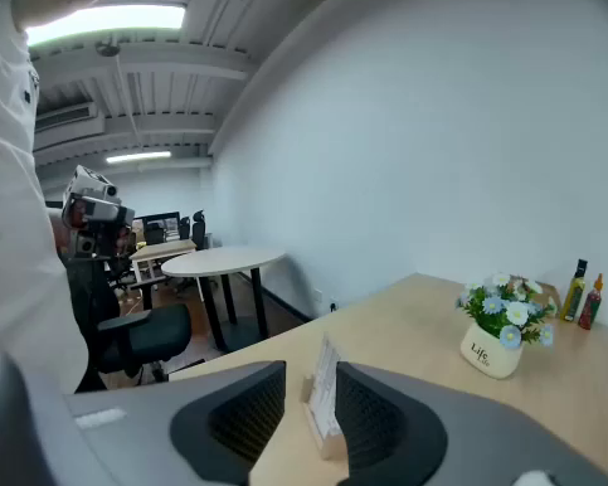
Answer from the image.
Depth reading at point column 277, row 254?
1.39 metres
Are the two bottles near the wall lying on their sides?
No, they're upright.
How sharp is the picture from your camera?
The image is rather soft, with fine details such as the print on the card hard to make out.
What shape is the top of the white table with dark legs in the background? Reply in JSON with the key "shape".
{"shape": "round"}
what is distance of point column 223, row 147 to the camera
3.32 metres
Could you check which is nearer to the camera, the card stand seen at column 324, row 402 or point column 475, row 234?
the card stand seen at column 324, row 402
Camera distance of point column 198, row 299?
2.52 metres
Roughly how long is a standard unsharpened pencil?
A standard unsharpened pencil is about 19 centimetres long.
